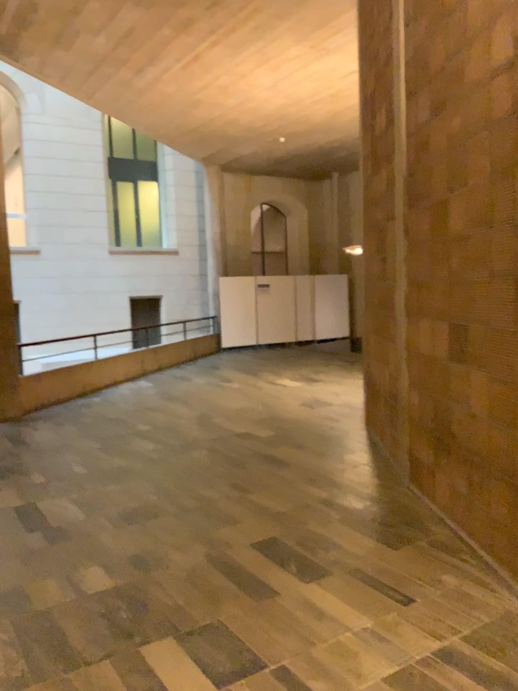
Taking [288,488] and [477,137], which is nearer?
[477,137]

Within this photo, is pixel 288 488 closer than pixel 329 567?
No

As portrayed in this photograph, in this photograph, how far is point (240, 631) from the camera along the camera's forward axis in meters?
2.63

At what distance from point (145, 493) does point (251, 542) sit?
1.23 metres

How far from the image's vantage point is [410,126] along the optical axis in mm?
4066

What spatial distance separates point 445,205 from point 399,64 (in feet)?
4.55

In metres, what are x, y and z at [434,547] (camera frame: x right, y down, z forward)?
(1.02, 1.19, 3.37)

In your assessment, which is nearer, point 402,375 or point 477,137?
point 477,137

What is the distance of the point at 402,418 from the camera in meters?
4.48

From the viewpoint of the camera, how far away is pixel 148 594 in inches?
117

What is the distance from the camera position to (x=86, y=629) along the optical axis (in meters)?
2.70

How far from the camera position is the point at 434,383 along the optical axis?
3787 millimetres

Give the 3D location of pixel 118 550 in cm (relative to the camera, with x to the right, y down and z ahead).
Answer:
(-86, 125, 349)

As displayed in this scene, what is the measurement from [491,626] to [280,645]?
0.96m

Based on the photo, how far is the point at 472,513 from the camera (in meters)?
3.26

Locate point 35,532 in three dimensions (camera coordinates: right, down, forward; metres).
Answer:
(-1.48, 1.24, 3.81)

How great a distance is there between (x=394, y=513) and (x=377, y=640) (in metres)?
1.44

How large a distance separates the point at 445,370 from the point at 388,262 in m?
1.30

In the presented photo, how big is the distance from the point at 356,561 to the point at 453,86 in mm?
2758

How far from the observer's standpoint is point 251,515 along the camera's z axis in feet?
13.0

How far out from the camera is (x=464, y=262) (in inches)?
128
